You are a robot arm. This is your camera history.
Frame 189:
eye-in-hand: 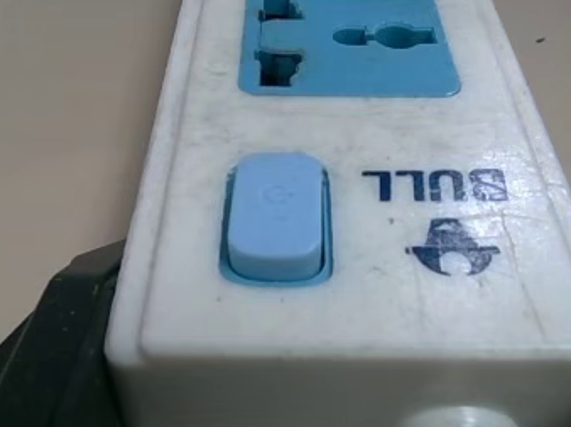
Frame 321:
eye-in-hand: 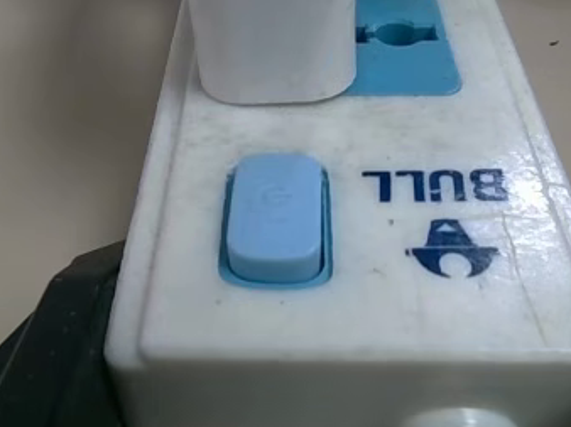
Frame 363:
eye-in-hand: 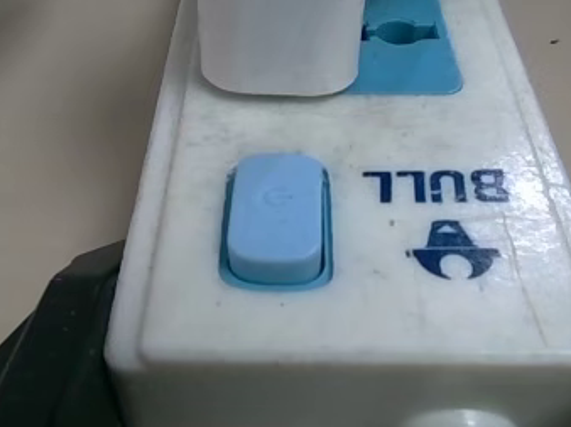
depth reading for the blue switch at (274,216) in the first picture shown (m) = 0.075
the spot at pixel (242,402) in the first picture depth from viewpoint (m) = 0.073
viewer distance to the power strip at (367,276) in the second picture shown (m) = 0.075
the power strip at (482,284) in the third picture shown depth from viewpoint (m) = 0.074
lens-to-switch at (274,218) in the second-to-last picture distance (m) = 0.078
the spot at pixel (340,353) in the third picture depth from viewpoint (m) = 0.070
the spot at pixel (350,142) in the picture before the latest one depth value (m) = 0.089
